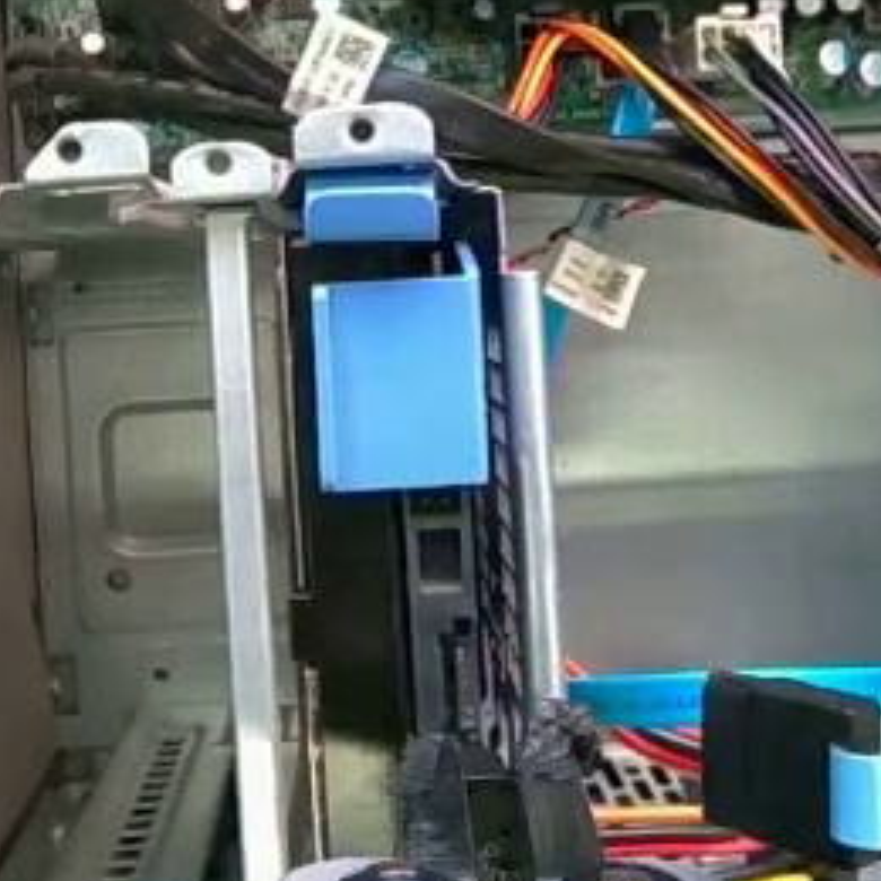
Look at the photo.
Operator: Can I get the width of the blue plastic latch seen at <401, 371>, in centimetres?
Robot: Roughly 2.1 cm.
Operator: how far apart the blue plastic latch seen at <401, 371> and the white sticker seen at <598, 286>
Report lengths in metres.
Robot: Roughly 0.110 m.
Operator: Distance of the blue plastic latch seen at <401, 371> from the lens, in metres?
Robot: Roughly 0.166 m.
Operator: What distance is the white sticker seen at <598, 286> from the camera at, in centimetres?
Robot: Roughly 26.9 cm.
